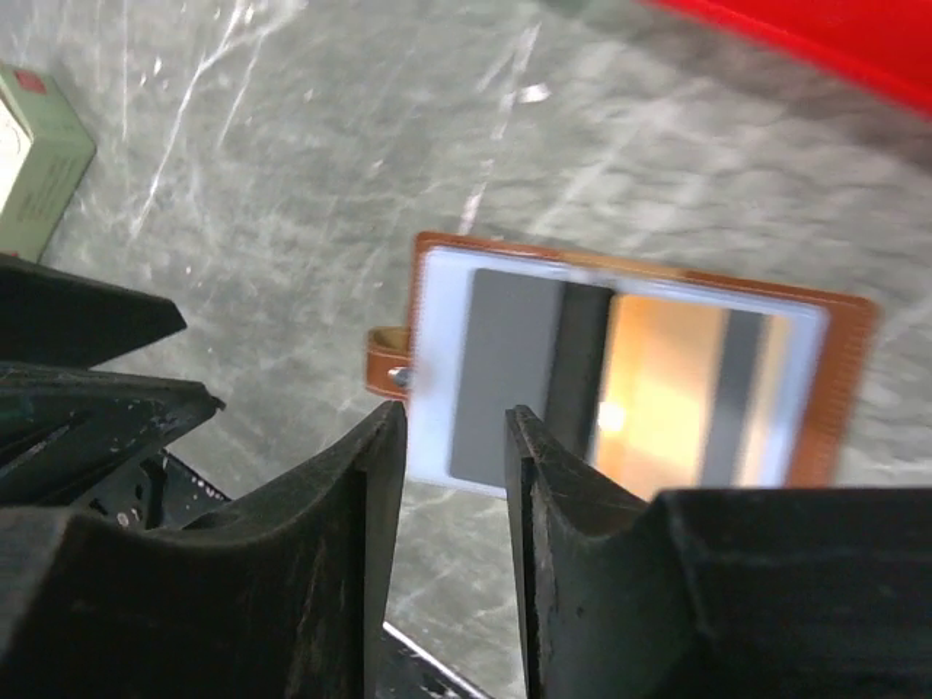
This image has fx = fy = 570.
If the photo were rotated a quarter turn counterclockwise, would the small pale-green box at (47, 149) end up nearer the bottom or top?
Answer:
bottom
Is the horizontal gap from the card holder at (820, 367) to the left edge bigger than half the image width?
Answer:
yes
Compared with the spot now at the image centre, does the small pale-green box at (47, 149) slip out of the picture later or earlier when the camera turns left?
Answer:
later
